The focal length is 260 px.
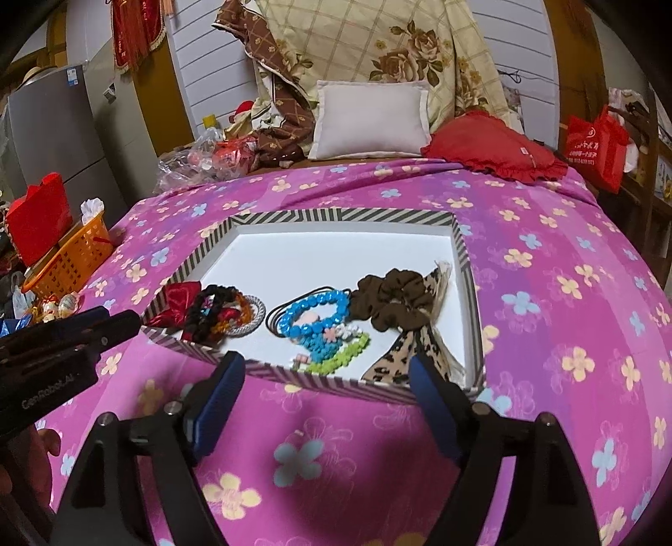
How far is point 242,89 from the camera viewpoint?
856 mm

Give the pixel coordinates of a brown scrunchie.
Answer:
[392, 300]

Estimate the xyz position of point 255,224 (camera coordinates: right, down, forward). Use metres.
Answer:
(-0.104, -0.096, 0.373)

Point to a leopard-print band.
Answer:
(403,356)

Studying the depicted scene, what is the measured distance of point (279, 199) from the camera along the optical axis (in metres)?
0.48

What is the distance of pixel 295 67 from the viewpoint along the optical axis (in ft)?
2.27

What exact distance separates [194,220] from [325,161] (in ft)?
1.58

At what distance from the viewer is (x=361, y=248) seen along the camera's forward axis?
0.31m

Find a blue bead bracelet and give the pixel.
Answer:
[313, 315]

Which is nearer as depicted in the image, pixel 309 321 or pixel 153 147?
pixel 309 321

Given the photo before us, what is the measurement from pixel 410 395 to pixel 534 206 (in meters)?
0.43

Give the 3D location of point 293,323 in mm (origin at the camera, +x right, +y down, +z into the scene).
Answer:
(-29, 33, 237)

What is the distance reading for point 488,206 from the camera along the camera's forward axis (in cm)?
34.8

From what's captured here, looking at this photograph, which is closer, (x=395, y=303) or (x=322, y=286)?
(x=395, y=303)

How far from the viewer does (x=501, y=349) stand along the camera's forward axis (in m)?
0.18

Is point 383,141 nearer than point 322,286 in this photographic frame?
No

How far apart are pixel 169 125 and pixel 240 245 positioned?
1245 mm

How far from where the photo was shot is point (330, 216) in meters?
0.33

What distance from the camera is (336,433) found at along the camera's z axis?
0.16 m

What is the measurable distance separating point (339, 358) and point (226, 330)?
4.46 inches
